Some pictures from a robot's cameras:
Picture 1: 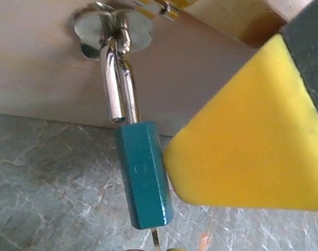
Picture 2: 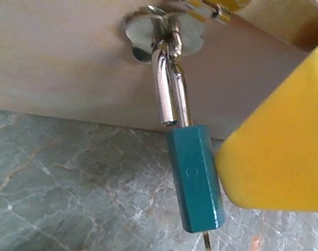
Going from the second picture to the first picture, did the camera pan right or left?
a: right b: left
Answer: a: right
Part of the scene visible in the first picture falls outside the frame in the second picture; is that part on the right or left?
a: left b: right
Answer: b: right
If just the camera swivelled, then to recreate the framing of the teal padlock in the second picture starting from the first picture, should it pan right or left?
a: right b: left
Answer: b: left
